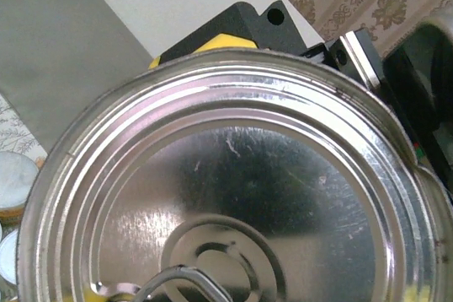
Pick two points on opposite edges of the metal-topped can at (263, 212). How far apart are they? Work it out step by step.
Physical size ≈ 8.3 cm
Edges: (26, 212), (450, 212)
Apparent size = 450 - 26 = 424 px
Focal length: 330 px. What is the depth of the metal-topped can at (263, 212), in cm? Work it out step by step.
Distance from the camera = focal length × physical size / apparent size = 330 × 8.3 / 424 = 6.5 cm
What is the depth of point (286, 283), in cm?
6.5
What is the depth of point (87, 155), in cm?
6.7
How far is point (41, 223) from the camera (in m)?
0.07
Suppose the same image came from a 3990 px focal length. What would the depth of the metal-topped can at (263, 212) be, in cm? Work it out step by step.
Distance from the camera = focal length × physical size / apparent size = 3990 × 8.3 / 424 = 78.1 cm
